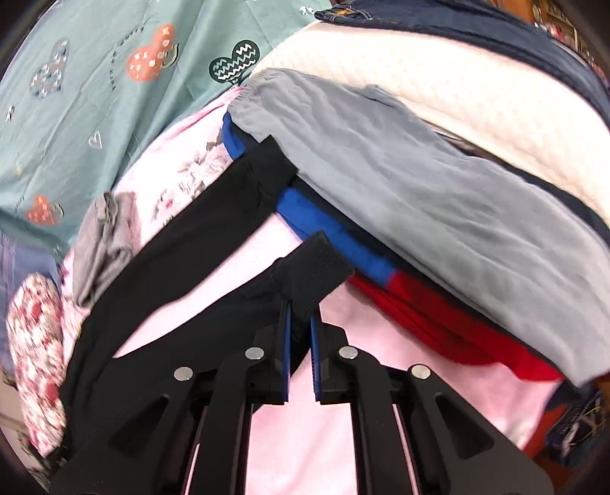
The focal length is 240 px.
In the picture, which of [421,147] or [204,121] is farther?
[204,121]

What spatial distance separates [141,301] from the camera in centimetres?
27.7

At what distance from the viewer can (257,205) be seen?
11.10 inches

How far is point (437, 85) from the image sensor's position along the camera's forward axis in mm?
191

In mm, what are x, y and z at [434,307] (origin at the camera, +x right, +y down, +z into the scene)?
(98, 43, 149)

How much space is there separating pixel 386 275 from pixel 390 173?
113 millimetres

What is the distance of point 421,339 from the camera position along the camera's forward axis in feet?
0.508

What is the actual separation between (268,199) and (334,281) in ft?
0.559

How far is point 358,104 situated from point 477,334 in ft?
0.948

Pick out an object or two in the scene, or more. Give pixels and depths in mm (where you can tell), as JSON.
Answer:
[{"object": "small grey garment", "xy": [102, 236], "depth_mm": 319}, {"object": "teal sheet", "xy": [88, 95]}]

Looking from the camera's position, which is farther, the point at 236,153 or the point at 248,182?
the point at 236,153

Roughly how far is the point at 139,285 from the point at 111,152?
427mm

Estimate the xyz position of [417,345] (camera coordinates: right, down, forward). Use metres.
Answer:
(0.090, 0.076, 0.157)

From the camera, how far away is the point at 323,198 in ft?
0.789

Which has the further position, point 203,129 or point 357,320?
point 203,129

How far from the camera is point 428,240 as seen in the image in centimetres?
16.5

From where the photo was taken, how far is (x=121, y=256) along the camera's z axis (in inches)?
13.81

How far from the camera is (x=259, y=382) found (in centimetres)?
6.6
